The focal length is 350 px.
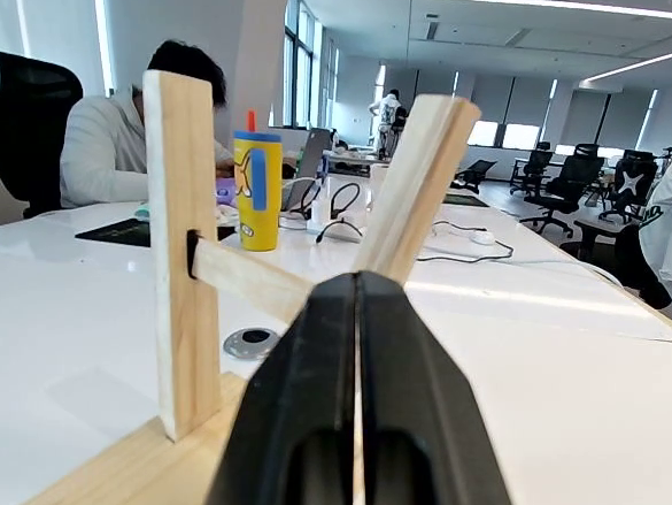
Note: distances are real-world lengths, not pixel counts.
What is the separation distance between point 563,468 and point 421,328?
26.7 cm

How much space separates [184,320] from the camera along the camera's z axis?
0.654 ft

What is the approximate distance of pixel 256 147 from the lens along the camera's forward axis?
1.979ft

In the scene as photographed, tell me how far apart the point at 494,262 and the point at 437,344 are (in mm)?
704

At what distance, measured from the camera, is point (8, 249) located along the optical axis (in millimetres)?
583

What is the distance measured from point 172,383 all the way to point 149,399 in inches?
4.22

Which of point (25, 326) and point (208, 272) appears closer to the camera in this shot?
point (208, 272)

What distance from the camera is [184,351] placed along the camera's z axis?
204mm

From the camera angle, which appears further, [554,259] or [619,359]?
[554,259]

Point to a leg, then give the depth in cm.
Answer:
[415,180], 13.6 cm

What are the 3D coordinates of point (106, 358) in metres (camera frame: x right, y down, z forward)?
(-0.217, 0.101, 0.333)

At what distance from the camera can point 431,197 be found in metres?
0.138

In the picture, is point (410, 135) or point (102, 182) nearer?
point (410, 135)

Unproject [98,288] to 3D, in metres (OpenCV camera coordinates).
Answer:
(-0.318, 0.048, 0.476)

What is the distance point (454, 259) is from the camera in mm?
707

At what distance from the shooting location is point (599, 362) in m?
0.377

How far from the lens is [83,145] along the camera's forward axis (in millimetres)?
976

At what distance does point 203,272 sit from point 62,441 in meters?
0.180
